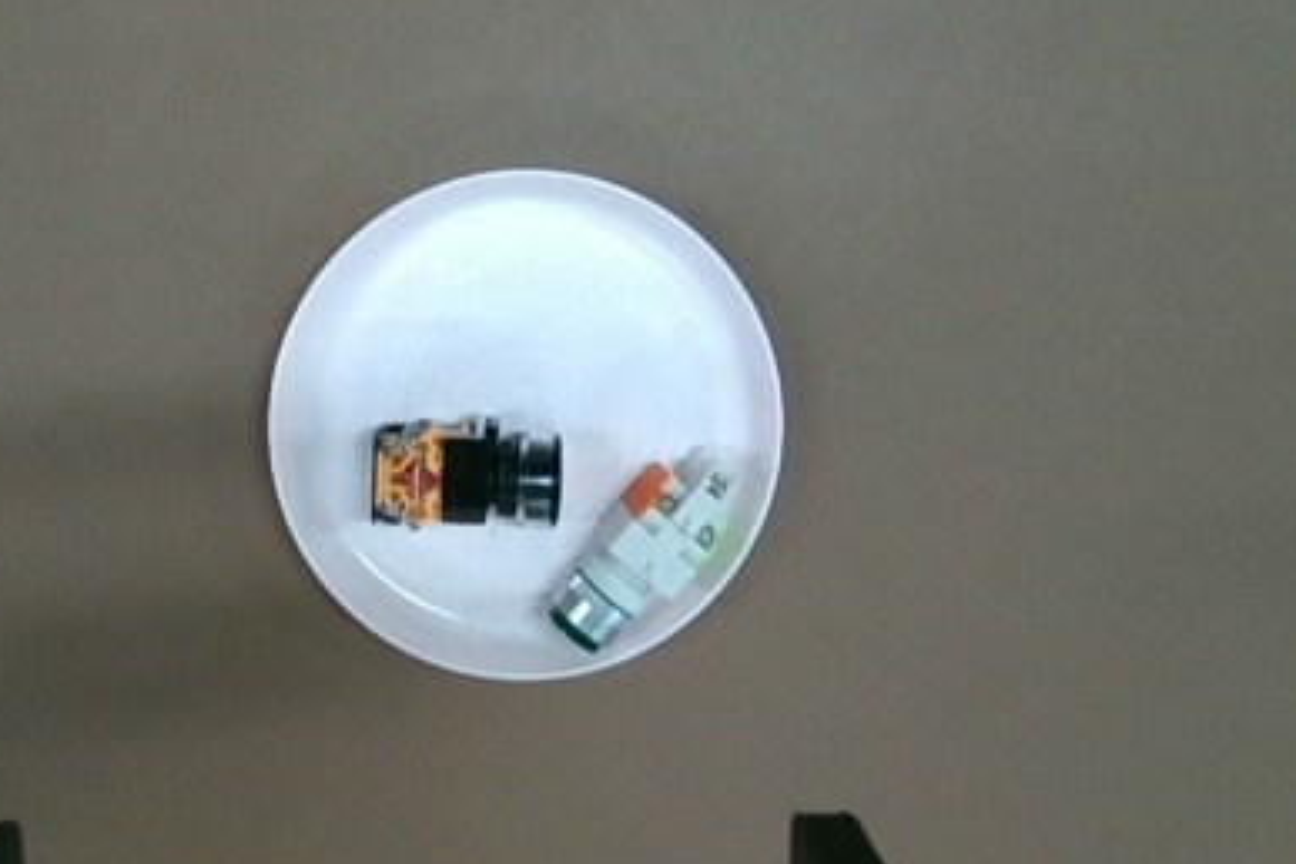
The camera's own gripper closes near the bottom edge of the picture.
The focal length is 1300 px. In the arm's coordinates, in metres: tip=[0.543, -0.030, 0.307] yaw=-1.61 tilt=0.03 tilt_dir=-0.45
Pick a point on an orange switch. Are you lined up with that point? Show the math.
Orange switch: at (453, 473)
Spot straight below the gripper: (444, 468)
Gap right in the picture ≈ 0.003 m
Gap up in the picture ≈ -0.002 m
Picture right, in the arm's axes = (cos(yaw), sin(yaw)) = (cos(-1.61), sin(-1.61)) = (-0.039, -0.999)
Picture up, in the arm's axes = (-sin(yaw), cos(yaw)) = (0.999, -0.039)
Move = gap right × picture right + gap up × picture up = 0.003 × (-0.039, -0.999) + (-0.002) × (0.999, -0.039) = (-0.002, -0.003) m
Goal = tip + move = (0.543, -0.030) + (-0.002, -0.003) = (0.541, -0.033) m
Length of the move = √((-0.002)² + (-0.003)²) = 0.004 m
Lined up (within 0.02 m)? 0.004 < 0.02, so yes
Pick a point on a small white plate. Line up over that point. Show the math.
Small white plate: at (420, 282)
Spot straight below the gripper: (444, 468)
Gap right in the picture ≈ -0.009 m
Gap up in the picture ≈ 0.064 m
Picture right, in the arm's axes = (cos(yaw), sin(yaw)) = (cos(-1.61), sin(-1.61)) = (-0.039, -0.999)
Picture up, in the arm's axes = (-sin(yaw), cos(yaw)) = (0.999, -0.039)
Move = gap right × picture right + gap up × picture up = -0.009 × (-0.039, -0.999) + 0.064 × (0.999, -0.039) = (0.064, 0.006) m
Goal = tip + move = (0.543, -0.030) + (0.064, 0.006) = (0.607, -0.024) m
Length of the move = √(0.064² + 0.006²) = 0.064 m
Lined up already (within 0.02 m)? 0.064 ≥ 0.02, so no
